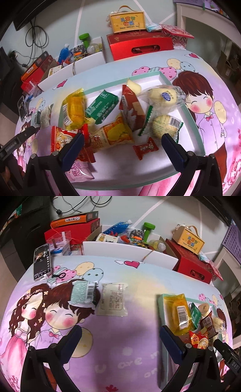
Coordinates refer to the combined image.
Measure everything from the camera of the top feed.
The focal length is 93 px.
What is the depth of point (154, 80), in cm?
24.5
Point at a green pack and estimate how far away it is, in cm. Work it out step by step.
Pixel: (102, 108)
Endpoints: (92, 118), (113, 94)
Size in pixels = sqrt((113 - 92)^2 + (118 - 94)^2) = 32 px
Real size ≈ 7.3 cm
Depth = focal length * real size / size in pixels = 93 * 7.3 / 32 = 21.2 cm
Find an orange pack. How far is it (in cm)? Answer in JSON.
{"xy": [114, 135], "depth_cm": 15.1}
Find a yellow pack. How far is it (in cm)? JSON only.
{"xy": [73, 110], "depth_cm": 18.7}
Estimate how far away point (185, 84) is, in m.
0.213
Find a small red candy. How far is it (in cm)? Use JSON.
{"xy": [145, 148], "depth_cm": 14.6}
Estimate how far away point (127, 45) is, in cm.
36.2
